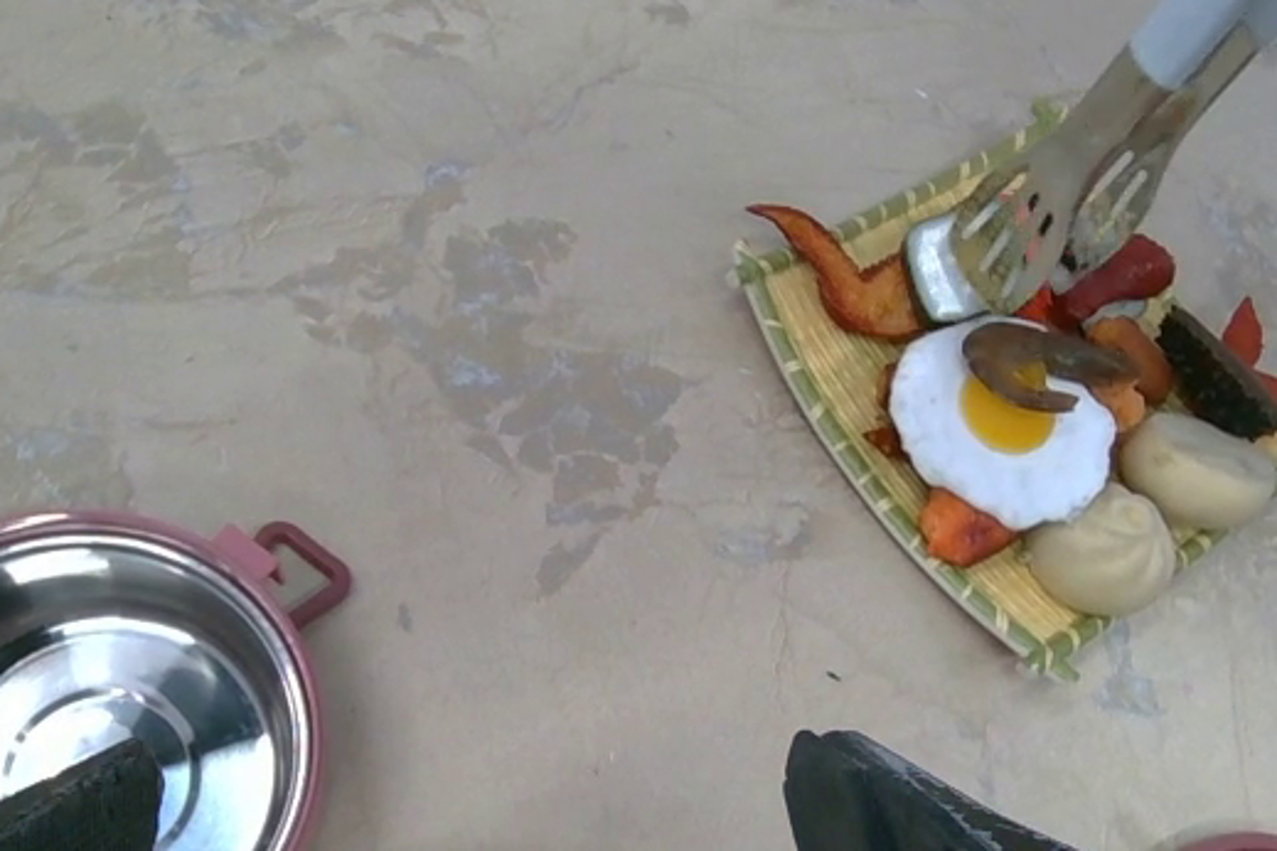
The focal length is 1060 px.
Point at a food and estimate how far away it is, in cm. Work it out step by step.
Position in the image: (1103, 559)
Edge pixels: (1048, 594), (1165, 521)
Span in the image = sqrt((1165 - 1048)**2 + (594 - 521)**2) = 138 px
True span ~ 5.2 cm
Distance from the camera = focal length * true span / span in the image = 1060 * 5.2 / 138 = 39.9 cm
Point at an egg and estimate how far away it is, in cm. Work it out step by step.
Position in the image: (1022, 461)
Edge pixels: (914, 343), (1081, 510)
Span in the image = sqrt((1081 - 914)**2 + (510 - 343)**2) = 236 px
True span ~ 9.3 cm
Distance from the camera = focal length * true span / span in the image = 1060 * 9.3 / 236 = 41.8 cm
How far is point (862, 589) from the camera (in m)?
0.43
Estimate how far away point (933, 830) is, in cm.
10.4
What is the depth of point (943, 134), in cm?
53.3
